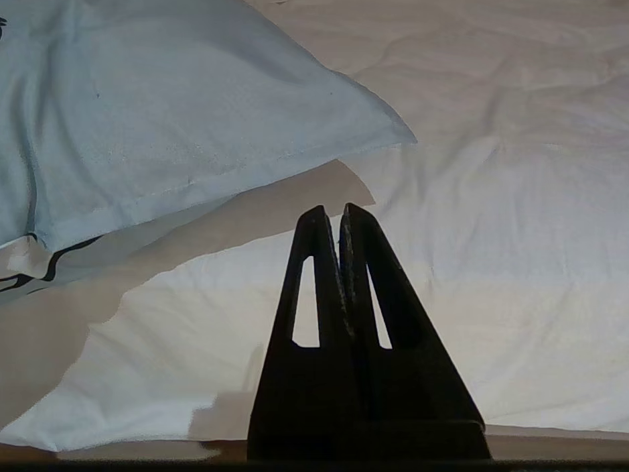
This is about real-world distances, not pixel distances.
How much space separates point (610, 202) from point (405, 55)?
0.317 meters

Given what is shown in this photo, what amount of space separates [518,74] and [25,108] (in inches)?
20.58

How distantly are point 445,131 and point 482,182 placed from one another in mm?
78

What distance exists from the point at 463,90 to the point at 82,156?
16.35 inches

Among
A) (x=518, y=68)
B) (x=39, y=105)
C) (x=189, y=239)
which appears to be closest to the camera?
(x=39, y=105)

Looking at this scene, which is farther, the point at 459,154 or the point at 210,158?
the point at 459,154

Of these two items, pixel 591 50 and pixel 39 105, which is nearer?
pixel 39 105

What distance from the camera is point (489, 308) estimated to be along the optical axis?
0.352 metres

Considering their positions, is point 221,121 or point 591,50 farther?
point 591,50

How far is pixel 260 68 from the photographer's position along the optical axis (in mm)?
252

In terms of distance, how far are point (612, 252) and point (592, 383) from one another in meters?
0.137

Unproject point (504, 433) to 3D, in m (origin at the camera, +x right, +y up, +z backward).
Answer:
(0.201, -0.210, -0.458)

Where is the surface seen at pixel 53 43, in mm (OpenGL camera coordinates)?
(-142, 105, -231)

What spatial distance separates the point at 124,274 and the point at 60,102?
0.154m

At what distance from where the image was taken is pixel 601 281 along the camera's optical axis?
1.128 feet

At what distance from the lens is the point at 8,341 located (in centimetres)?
39.5

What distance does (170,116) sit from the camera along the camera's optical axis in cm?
24.1

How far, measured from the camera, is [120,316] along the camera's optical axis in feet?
1.203

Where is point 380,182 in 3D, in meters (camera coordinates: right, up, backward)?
(0.058, 0.047, -0.378)

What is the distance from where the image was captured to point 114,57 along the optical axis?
0.779ft

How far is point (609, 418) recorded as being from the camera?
0.436m

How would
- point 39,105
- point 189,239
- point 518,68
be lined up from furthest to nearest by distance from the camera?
point 518,68 > point 189,239 > point 39,105

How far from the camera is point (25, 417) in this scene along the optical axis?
46.3cm
